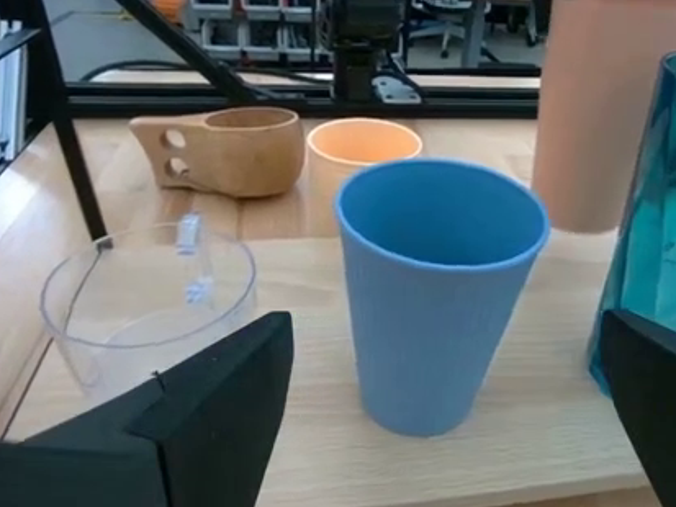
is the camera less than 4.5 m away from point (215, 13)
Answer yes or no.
Yes.
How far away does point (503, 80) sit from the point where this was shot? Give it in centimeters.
It's 80.0 cm away.
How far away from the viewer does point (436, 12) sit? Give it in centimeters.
About 337.6 cm.
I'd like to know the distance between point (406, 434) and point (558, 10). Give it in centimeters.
Estimated: 23.0 cm.
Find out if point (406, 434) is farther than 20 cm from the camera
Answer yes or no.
Yes.
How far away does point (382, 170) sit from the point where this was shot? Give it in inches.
Close to 9.0 in.
